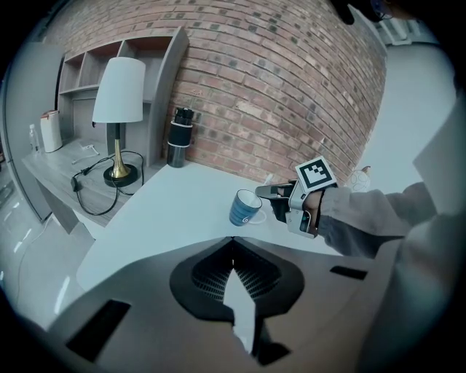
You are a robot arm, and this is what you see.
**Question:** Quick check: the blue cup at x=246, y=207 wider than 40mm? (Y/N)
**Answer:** Y

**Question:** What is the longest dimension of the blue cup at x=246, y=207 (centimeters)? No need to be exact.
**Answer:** 11cm

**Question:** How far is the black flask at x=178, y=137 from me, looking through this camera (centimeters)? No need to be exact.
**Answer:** 38cm

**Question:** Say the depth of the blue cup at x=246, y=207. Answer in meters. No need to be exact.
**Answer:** 0.26m

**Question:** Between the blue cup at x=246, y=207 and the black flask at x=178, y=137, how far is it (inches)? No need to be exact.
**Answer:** 14in

